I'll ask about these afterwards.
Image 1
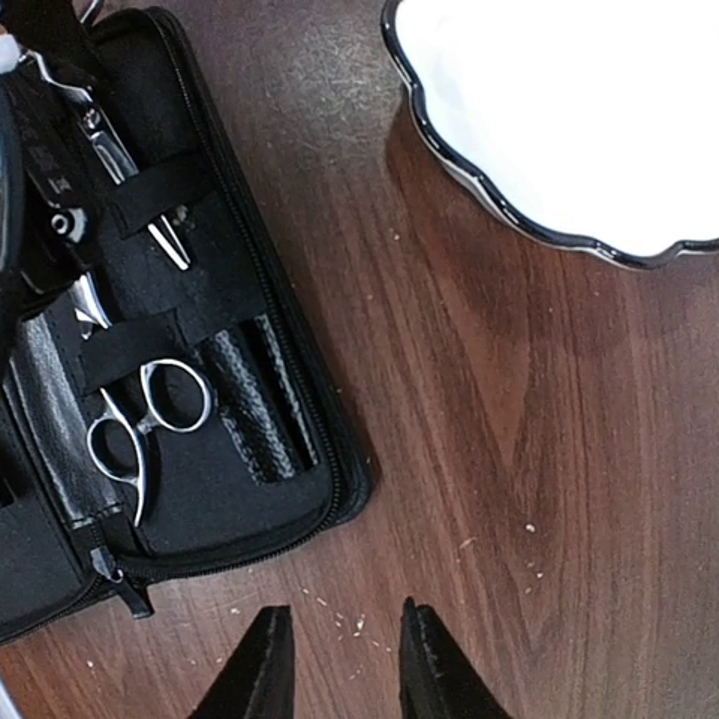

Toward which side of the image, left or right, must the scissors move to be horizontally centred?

Right

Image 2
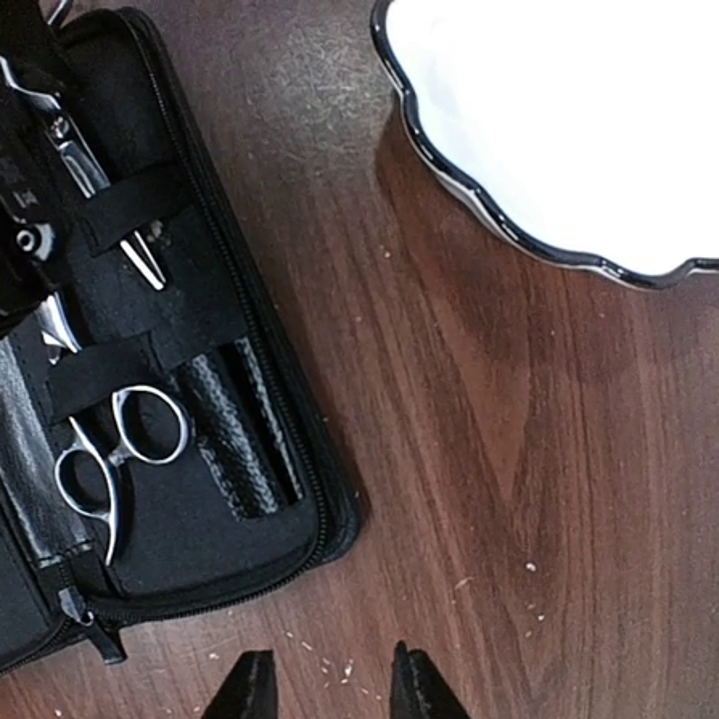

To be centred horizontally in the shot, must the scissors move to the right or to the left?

Right

